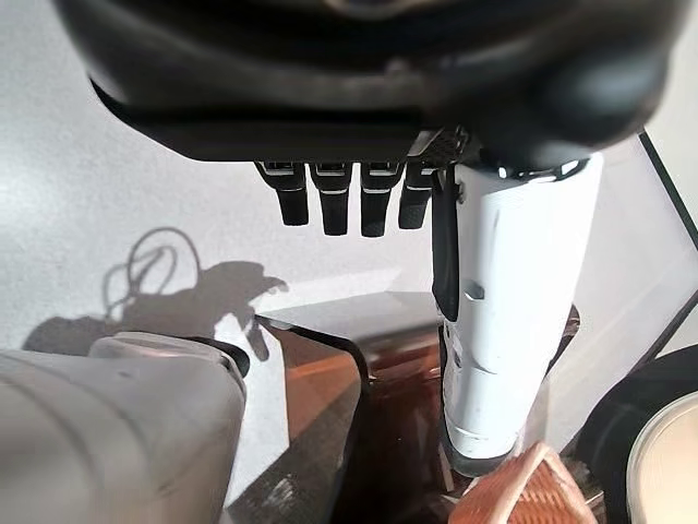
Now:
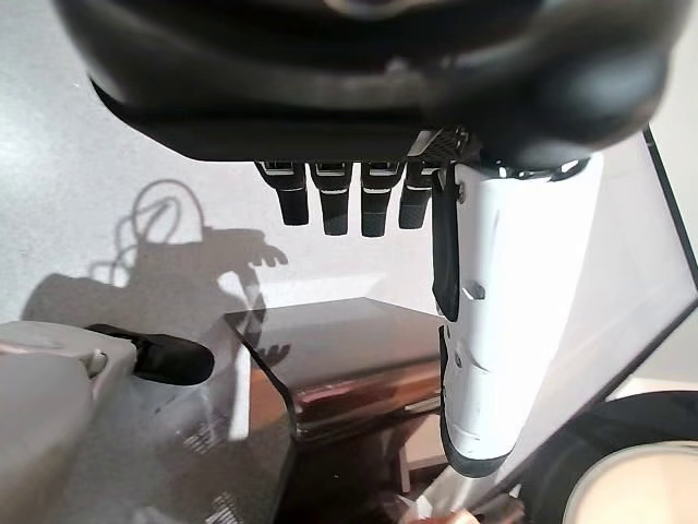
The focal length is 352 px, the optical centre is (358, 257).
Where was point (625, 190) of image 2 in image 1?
[623, 177]
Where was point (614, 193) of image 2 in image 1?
[613, 180]
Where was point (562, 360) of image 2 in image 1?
[586, 346]
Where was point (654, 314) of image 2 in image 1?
[669, 296]
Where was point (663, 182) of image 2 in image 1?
[658, 168]
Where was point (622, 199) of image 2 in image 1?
[621, 185]
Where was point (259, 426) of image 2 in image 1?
[298, 426]
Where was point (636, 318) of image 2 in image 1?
[652, 300]
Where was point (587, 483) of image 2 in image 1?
[642, 441]
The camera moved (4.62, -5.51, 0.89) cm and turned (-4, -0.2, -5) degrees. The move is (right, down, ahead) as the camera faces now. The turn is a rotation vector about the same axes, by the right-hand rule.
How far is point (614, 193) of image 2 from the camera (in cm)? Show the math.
Same point in image 1: (613, 180)
Lens distortion: small
Corrected for the turn = (613, 180) rotated by (4, 0.2, 5) degrees = (626, 177)
Parallax in y = 177 - 193 = -16 px
Pixels from centre = 177 - 257 = -80 px
Depth = (focal length · move down - pixels from centre · move ahead) / parallax = (352 · (-5.51) - (-80) · 0.89) / (-16) = (-1939.52 - (-71.2)) / (-16) = -1868.32 / (-16) = 116.8 cm
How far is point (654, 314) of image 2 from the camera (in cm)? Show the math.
Same point in image 1: (669, 296)
Lens distortion: small
Corrected for the turn = (669, 296) rotated by (4, 0.2, 5) degrees = (665, 298)
Parallax in y = 298 - 314 = -16 px
Pixels from centre = 298 - 257 = 41 px
Depth = (focal length · move down - pixels from centre · move ahead) / parallax = (352 · (-5.51) - 41 · 0.89) / (-16) = (-1939.52 - 36.49) / (-16) = -1976.01 / (-16) = 123.5 cm
